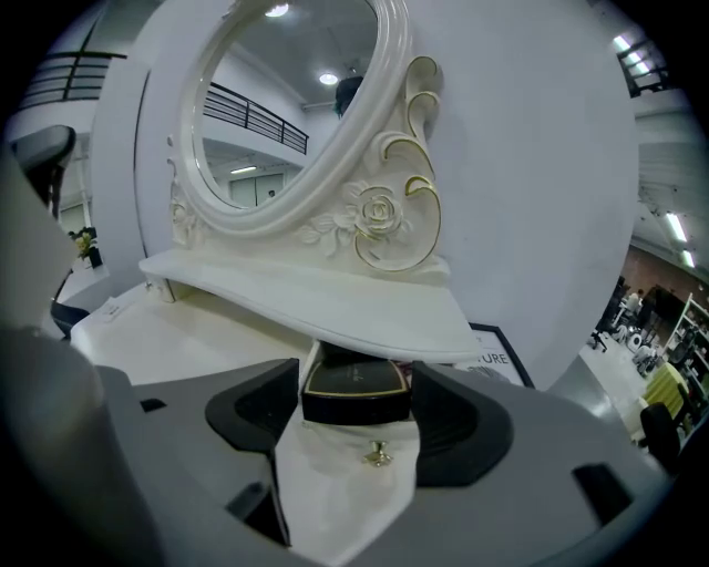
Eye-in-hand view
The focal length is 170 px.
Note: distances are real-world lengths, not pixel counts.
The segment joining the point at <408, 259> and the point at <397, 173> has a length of 11.7 centimetres.
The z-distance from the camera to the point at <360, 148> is 18.0 centimetres.
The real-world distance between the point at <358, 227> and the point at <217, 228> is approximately 29.4 centimetres.
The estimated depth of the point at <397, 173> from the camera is 19.1 centimetres.
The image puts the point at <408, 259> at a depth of 23.1 centimetres.
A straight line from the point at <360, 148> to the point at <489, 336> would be 37.4 centimetres long.
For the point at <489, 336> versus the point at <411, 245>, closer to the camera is the point at <411, 245>.
